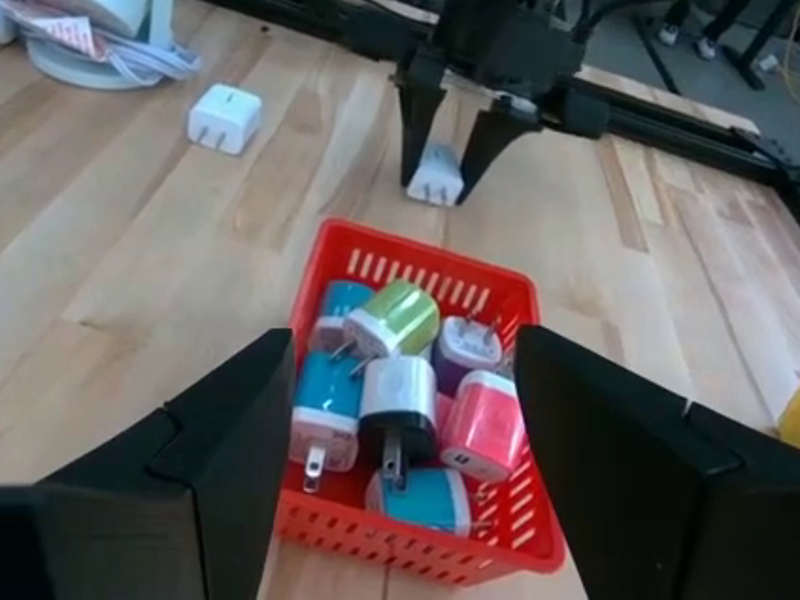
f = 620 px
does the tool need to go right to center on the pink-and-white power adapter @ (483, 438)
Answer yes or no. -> yes
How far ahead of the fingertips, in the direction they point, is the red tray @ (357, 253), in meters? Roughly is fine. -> 0.20
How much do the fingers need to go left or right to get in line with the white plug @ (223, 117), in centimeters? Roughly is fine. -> 11 left
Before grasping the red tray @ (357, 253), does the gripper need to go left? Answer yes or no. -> yes
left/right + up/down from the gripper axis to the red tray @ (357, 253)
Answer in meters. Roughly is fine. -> 0.01 left / 0.05 down
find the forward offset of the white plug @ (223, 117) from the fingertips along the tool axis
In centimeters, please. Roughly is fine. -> 33
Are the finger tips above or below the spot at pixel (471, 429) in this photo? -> above
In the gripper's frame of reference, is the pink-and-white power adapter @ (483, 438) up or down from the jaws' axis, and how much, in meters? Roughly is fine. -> 0.09 down
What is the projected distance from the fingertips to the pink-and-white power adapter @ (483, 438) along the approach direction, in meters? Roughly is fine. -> 0.10
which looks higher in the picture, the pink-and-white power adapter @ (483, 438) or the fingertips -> the fingertips
